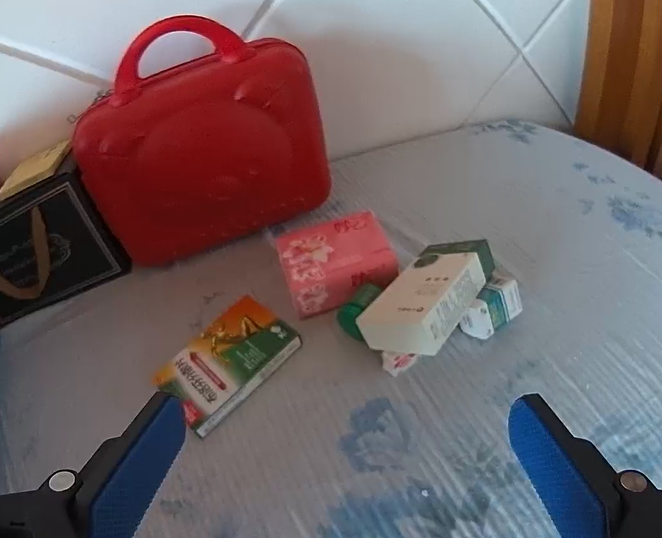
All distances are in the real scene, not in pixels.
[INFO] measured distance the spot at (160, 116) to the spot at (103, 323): 0.28 m
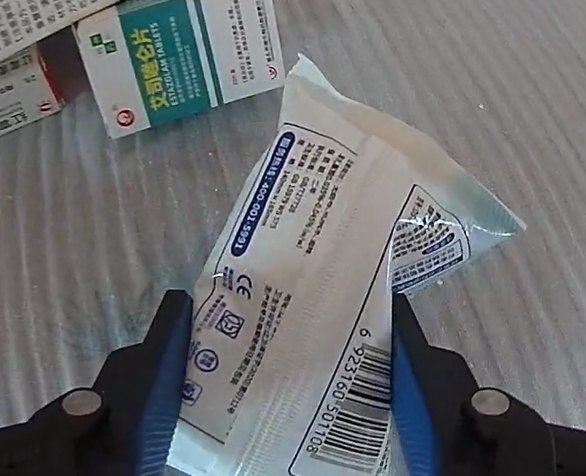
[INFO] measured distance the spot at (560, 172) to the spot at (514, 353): 0.07 m
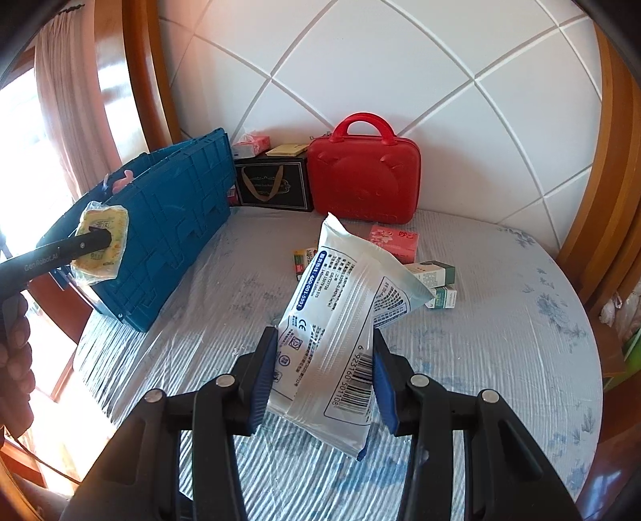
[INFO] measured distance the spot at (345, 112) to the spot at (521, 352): 0.75 m
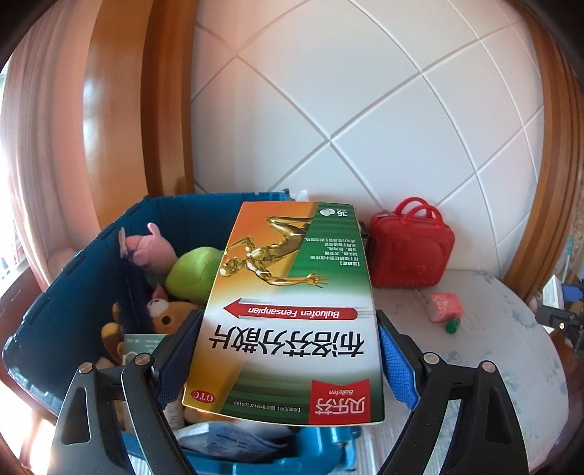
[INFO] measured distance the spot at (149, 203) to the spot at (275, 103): 0.47 m
